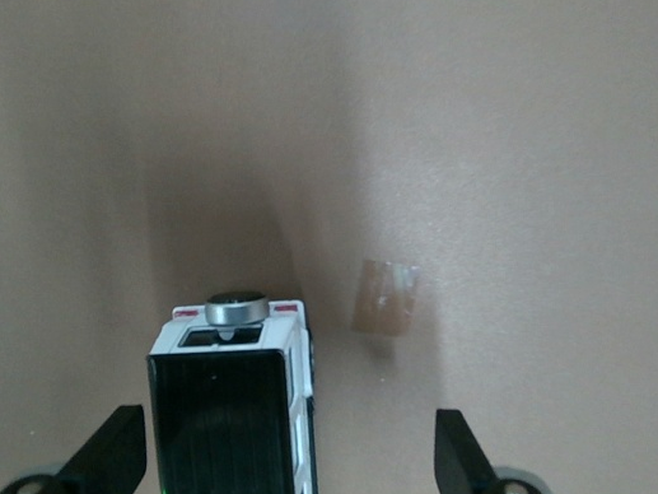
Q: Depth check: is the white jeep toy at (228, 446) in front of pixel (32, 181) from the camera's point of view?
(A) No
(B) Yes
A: B
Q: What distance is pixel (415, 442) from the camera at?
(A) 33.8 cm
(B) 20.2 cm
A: B
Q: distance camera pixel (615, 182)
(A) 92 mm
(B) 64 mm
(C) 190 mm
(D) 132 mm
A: C
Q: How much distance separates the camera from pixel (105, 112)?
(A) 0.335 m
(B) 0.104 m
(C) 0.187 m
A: C
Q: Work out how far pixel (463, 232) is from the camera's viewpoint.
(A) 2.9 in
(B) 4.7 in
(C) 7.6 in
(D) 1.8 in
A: C
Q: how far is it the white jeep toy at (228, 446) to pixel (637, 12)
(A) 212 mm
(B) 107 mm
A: A
